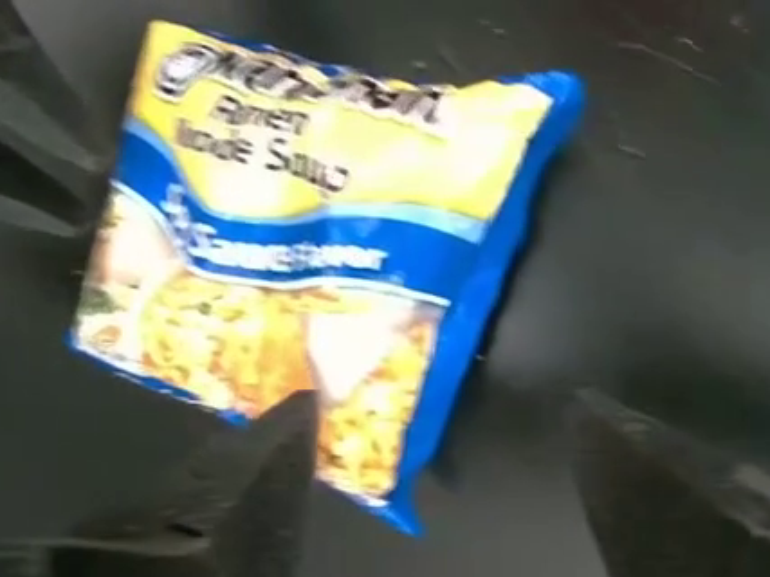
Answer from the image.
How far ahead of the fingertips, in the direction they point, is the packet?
46 mm

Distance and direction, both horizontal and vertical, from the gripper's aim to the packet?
left by 32 mm, up by 16 mm

